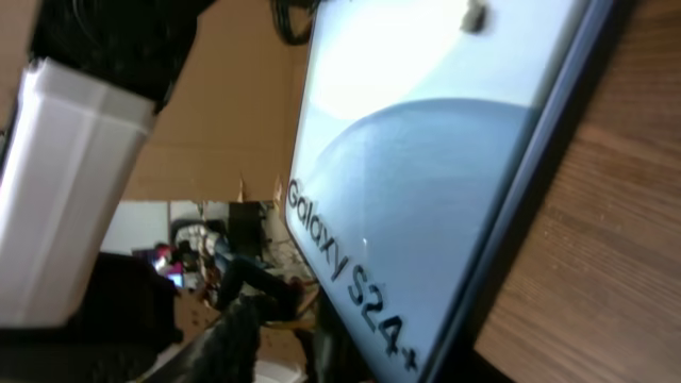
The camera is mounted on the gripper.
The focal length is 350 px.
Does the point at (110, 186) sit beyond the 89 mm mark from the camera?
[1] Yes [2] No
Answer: 1
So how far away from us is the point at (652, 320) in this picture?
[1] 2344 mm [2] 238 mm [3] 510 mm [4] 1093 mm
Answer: 2
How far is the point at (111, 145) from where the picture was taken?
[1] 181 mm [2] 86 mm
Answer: 1
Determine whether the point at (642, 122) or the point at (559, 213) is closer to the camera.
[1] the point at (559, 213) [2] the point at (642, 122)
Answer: 2
